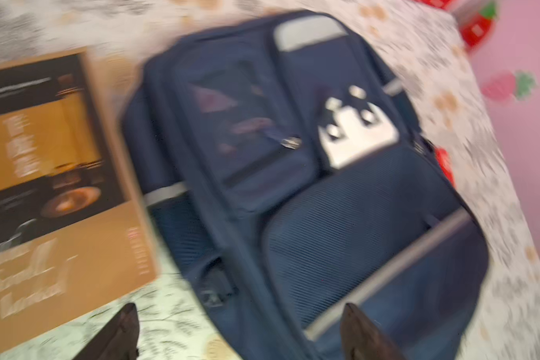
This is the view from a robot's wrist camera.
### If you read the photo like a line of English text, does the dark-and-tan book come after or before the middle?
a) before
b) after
a

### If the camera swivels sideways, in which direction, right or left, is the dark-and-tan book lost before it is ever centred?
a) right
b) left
a

